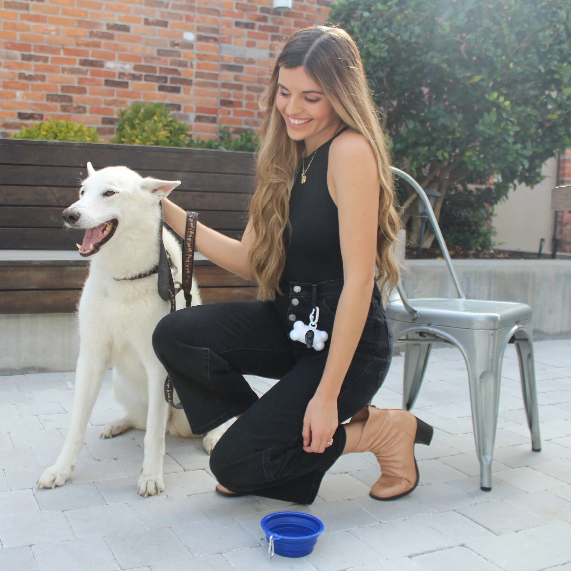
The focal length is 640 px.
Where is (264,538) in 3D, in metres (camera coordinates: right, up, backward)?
(-0.06, -0.76, -1.91)

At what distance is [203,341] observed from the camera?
2135 millimetres

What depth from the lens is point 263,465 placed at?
6.38 feet

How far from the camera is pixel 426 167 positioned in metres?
6.05

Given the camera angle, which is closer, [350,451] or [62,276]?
[350,451]

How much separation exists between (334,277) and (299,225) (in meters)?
0.21

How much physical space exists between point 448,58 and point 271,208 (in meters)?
3.33

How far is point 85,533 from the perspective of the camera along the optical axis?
6.26ft

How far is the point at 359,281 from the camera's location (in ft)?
6.20

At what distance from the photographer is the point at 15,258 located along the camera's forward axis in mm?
3527

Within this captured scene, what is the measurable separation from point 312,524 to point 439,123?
3817 millimetres

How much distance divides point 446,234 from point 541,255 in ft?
3.62

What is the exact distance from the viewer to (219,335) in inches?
85.0

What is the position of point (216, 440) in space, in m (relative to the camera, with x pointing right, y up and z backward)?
(-0.28, -0.63, -2.60)

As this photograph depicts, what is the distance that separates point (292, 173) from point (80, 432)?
1.19m

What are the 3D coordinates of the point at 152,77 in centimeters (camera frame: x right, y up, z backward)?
(-118, 185, -566)

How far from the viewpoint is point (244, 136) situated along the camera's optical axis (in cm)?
546

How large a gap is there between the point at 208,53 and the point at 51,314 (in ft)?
10.7

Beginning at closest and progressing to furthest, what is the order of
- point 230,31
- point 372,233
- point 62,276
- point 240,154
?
point 372,233
point 62,276
point 240,154
point 230,31

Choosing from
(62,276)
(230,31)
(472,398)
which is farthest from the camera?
(230,31)

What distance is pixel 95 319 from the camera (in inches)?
89.6

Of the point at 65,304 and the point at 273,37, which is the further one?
the point at 273,37

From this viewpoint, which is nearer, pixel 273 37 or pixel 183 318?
pixel 183 318
